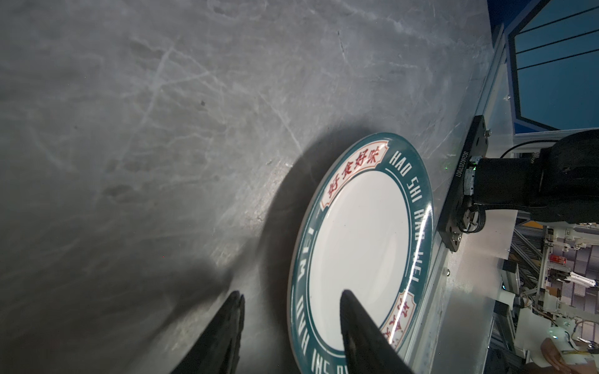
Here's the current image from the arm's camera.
Am I right that point column 267, row 178 is closer to the camera than point column 97, row 260, or not? True or false?
False
From the camera's point of view, which is nearer: point column 458, row 345 or point column 358, row 166?
point column 358, row 166
how far is point column 267, row 178 from point column 97, row 260 in real life
In centimetres, please. Number only.
7.6
For this image, determine the depth of point column 129, row 100. In centimetres, please. Number only.
7.9
Taking depth into account, what's the distance between point column 48, row 237 and point column 358, row 166, in centimetres? Number only.
15.1
point column 48, row 237 further from lens than point column 498, row 42
True or false?
False
Find the distance between point column 498, row 42 and point column 129, row 100. In centimetres, please. Number only.
58.2
